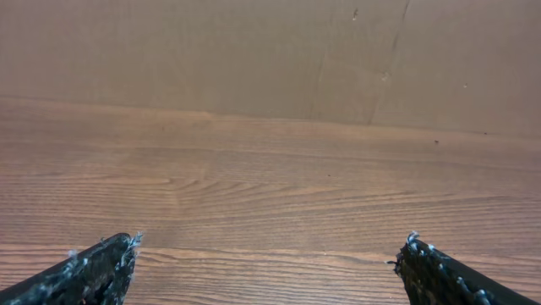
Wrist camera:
Which sits in front relative to the camera, the surface at (482, 80) or the surface at (516, 253)?
The surface at (516, 253)

Distance of the surface at (482, 80) relative to the surface at (84, 34) in centimetres?
84.2 cm

how far away is the surface at (215, 109) from the camera in this shot
(in centimetres)
60.9 cm

Between the surface at (520, 241) and the surface at (83, 44), which is further from where the shot was taken?
The surface at (83, 44)

